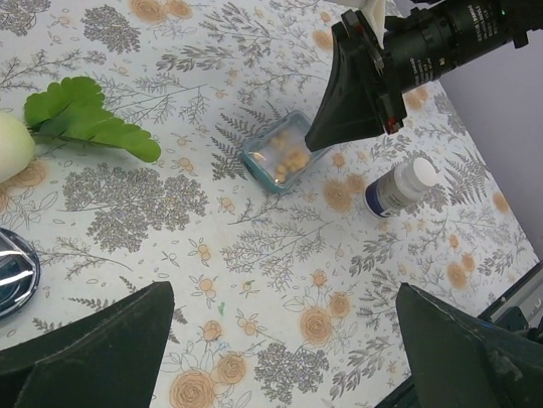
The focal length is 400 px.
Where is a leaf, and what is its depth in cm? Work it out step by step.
Position in the image: (82, 91)
Edge pixels: (24, 110), (99, 87)
Size in the image = sqrt((99 - 24)^2 + (110 - 87)^2) = 78 px
Real size ≈ 6.9 cm
Depth = focal length * real size / size in the image = 400 * 6.9 / 78 = 35.4 cm
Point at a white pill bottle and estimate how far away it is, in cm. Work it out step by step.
Position in the image: (402, 186)
Edge pixels: (369, 210), (432, 165)
Size in the image = sqrt((432 - 369)^2 + (210 - 165)^2) = 77 px
Real size ≈ 9.5 cm
Depth = focal length * real size / size in the image = 400 * 9.5 / 77 = 49.4 cm
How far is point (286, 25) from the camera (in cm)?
56.5
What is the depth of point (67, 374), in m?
0.080
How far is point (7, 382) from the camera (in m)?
0.063
